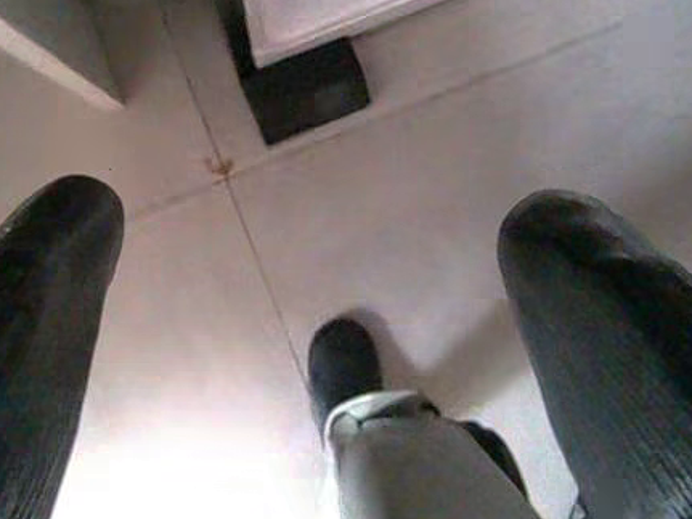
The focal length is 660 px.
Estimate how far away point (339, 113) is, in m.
0.625
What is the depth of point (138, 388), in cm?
63.9
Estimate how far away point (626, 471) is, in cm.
6.9
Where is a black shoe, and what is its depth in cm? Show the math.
Location: (344, 355)
Endpoints: (309, 379), (379, 368)
Apparent size = √((379 - 309)² + (379 - 368)²) = 71 px
True size ≈ 6.6 cm
Depth = focal length · true size / apparent size = 660 · 6.6 / 71 = 61.4 cm
